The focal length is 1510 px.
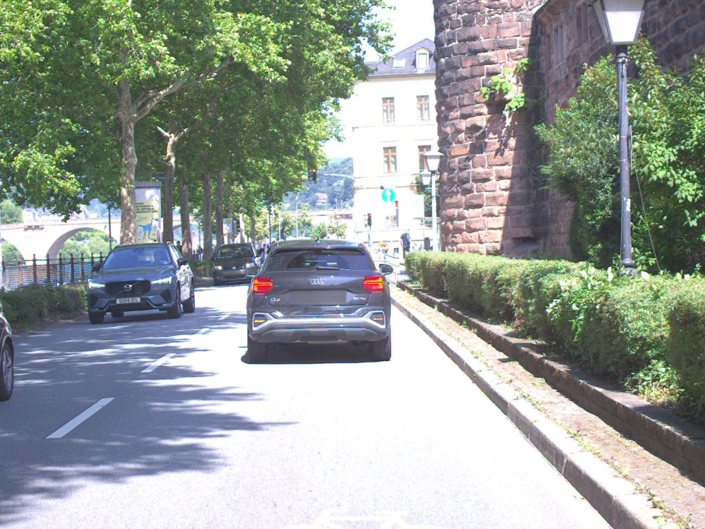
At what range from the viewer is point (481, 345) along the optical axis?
18520 mm

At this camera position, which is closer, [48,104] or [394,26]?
[48,104]

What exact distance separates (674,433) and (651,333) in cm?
183

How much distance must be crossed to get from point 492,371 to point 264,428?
3991mm

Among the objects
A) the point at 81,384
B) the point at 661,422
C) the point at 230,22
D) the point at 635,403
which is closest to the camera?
the point at 661,422

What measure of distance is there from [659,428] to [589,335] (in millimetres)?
3701

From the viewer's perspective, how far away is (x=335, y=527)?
8.08 metres

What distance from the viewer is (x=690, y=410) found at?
9966 millimetres

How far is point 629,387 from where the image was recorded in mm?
11638

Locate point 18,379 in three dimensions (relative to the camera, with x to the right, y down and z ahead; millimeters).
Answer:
(-3339, 1142, 15098)

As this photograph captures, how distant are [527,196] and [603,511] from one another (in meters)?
42.8

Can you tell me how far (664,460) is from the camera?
29.9 feet

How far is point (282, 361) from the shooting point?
61.2ft

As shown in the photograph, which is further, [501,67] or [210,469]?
[501,67]

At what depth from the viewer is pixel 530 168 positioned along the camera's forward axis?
5079 cm

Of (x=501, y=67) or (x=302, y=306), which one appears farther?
(x=501, y=67)

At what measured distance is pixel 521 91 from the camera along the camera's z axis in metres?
50.3

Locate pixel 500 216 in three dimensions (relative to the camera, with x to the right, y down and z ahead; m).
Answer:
(5.03, -1.60, 51.44)

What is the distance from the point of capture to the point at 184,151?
218 feet

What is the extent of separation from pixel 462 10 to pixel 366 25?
4689 millimetres

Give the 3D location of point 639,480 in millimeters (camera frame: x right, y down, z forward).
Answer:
(1582, 1180, 8380)

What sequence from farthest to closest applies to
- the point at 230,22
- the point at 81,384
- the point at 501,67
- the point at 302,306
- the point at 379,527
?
the point at 501,67, the point at 230,22, the point at 302,306, the point at 81,384, the point at 379,527

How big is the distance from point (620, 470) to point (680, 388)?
170 cm
